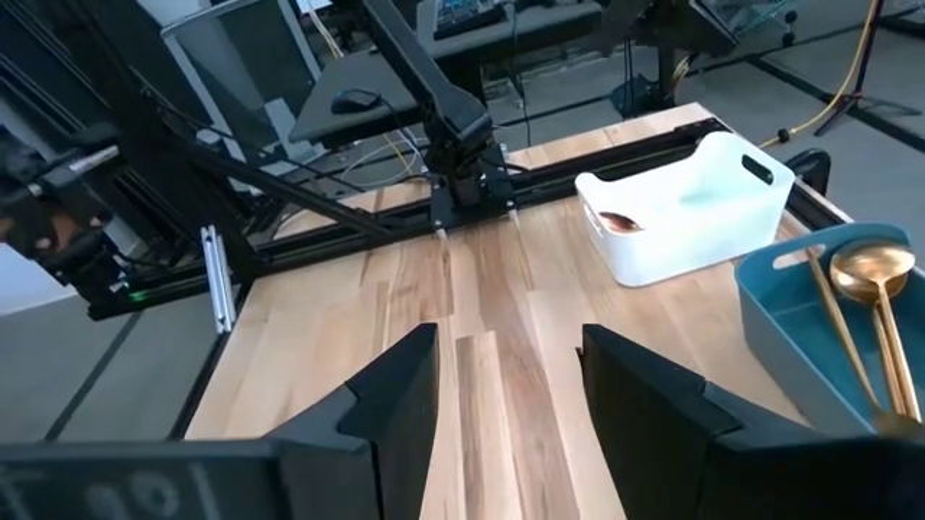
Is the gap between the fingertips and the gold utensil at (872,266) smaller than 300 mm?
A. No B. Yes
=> A
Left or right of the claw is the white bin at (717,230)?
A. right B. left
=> A
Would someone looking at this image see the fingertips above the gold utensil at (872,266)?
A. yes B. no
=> B
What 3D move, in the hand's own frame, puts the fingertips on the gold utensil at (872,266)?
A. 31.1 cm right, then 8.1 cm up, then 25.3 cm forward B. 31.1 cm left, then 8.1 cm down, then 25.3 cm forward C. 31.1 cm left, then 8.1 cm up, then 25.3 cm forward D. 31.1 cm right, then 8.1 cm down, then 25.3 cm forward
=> D
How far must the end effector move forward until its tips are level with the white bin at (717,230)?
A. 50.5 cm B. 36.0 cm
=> B
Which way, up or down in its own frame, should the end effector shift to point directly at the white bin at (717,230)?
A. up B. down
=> B
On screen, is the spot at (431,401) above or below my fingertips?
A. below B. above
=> A
